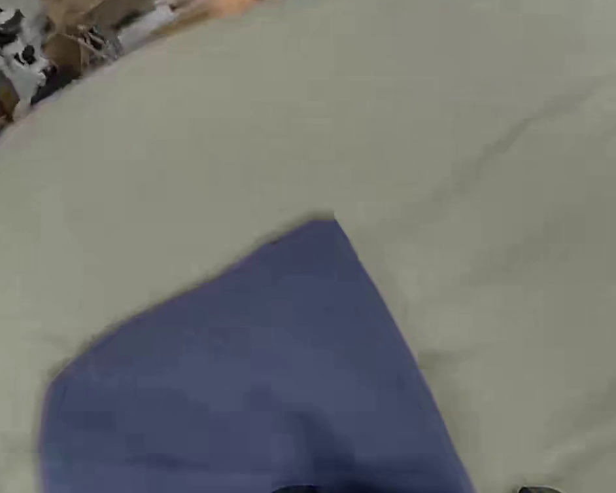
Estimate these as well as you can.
the spot at (315, 373) range from camera: 11.4cm
the spot at (467, 223) range from camera: 14.7cm
the spot at (485, 281) range from camera: 12.8cm
